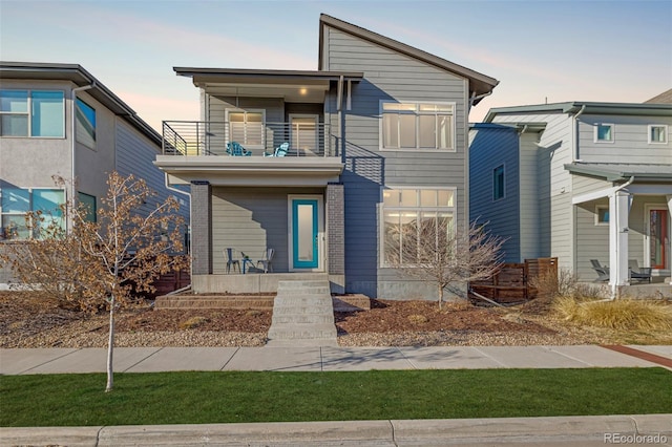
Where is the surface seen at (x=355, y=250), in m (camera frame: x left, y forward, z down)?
(-0.59, 12.60, 0.82)

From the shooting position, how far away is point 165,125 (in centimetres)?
1209

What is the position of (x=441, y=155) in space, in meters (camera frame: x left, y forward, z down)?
(-3.30, 12.93, -2.12)

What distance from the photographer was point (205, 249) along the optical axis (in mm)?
11875

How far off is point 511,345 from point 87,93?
594 inches

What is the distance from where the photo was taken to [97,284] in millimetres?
5176

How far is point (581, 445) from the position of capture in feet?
13.5

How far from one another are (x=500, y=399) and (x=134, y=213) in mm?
15926

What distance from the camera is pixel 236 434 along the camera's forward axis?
4.04 m

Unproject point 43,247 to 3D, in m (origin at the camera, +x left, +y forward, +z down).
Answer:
(6.53, 9.23, 0.53)

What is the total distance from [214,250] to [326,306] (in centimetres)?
534

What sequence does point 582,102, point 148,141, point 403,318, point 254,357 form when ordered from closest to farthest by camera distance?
point 254,357, point 403,318, point 582,102, point 148,141

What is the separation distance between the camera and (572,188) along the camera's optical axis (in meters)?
14.0

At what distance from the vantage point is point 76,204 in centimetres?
1308

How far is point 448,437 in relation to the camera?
4.14 metres

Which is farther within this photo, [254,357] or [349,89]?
[349,89]

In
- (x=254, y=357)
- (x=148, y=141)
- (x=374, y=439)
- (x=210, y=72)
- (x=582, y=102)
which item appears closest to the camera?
(x=374, y=439)

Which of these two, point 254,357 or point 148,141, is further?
point 148,141

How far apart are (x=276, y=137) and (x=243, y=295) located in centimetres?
539

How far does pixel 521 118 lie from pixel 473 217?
6107mm

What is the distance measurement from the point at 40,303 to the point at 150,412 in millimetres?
7952

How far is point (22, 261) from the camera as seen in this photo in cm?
1058
